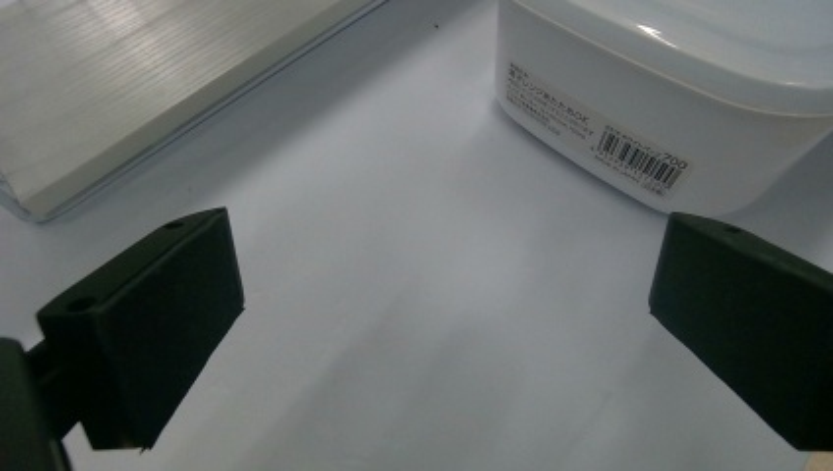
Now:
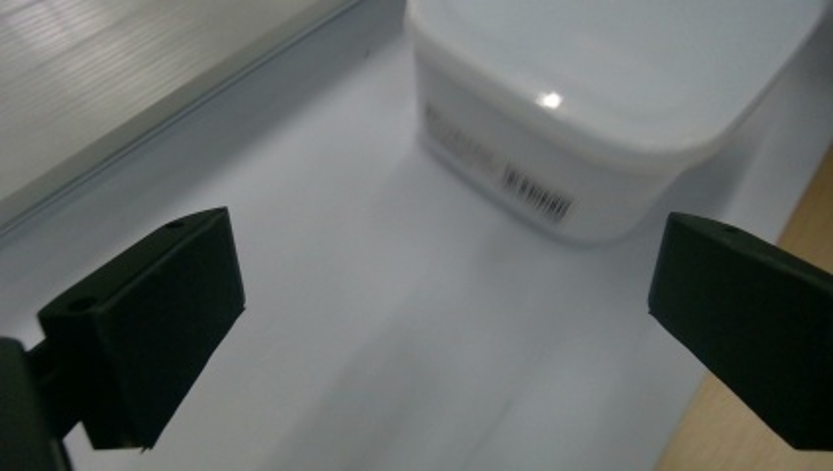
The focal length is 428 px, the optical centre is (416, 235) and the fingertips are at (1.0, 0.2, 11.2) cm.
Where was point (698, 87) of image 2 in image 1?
out of view
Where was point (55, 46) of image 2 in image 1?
[91, 44]
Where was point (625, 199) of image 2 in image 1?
[757, 160]
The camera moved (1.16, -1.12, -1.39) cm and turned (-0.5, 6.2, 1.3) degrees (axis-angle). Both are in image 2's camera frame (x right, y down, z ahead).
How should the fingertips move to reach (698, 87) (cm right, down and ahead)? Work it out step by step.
Match in image 1: out of view, so can't triangulate
Depth by eye ≈ 12.3 cm
Right of the camera = (x - centre x) * depth / focal length = (698 - 416) * 12.3 / 428 = 8.1 cm
Down from the camera = (y - centre y) * depth / focal length = (87 - 235) * 12.3 / 428 = -4.3 cm
Offset = (right, down, depth) - fingertips = (8.1, -4.3, 12.3) - (1.0, 0.2, 11.2) = (7.1, -4.5, 1.1) cm
Between the fingers? no
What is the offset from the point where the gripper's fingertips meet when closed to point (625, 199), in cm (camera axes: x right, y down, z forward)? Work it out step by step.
Match in image 1: (757, 160)
Lens distortion: small
Corrected for the turn = (757, 160) rotated by (0.5, -6.2, -1.3) degrees = (686, 155)
Parallax in x = 686 - 625 = 61 px
Pixels from centre = 686 - 416 = 270 px
Depth = (focal length * move right - pixels from centre * move ahead) / parallax = (428 * 1.16 - 270 * (-1.39)) / 61 = (496.48 - (-375.3)) / 61 = 871.78 / 61 = 14.3 cm
Right of the camera = (x - centre x) * depth / focal length = (625 - 416) * 14.3 / 428 = 7.0 cm
Down from the camera = (y - centre y) * depth / focal length = (199 - 235) * 14.3 / 428 = -1.2 cm
Offset = (right, down, depth) - fingertips = (7.0, -1.2, 14.3) - (1.0, 0.2, 11.2) = (6.0, -1.4, 3.1) cm
Between the fingers? no
